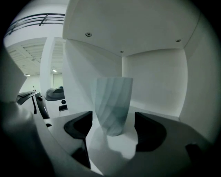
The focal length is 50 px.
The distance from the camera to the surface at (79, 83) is 11 cm.
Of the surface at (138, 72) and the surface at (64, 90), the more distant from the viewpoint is the surface at (138, 72).
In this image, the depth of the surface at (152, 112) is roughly 16 cm.
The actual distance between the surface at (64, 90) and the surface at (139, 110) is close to 25 cm.
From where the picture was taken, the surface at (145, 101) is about 18 cm away.
